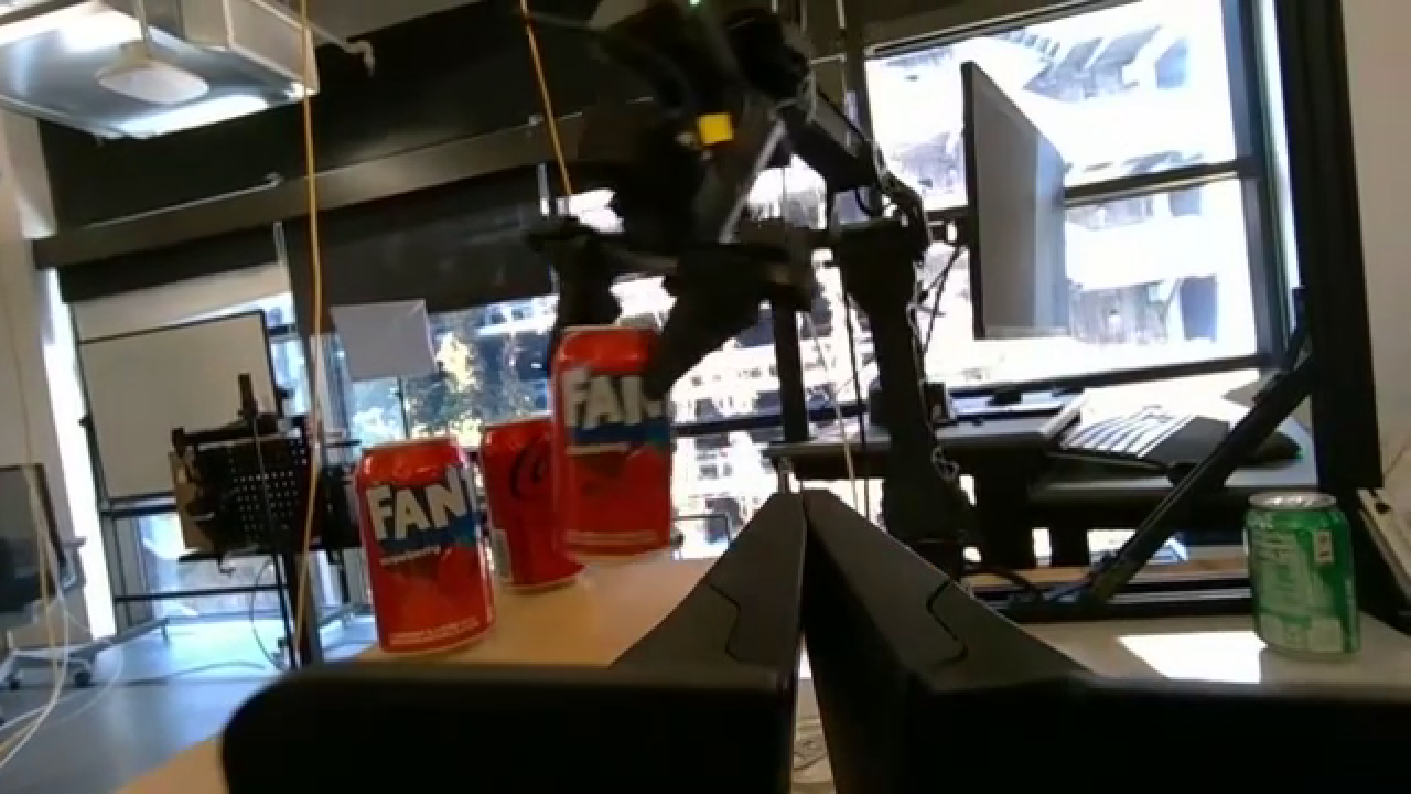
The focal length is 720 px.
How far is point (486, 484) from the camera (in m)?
0.512
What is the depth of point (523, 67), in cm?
321.7
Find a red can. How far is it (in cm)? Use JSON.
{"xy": [428, 565], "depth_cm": 39.5}
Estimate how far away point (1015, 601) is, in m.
0.707
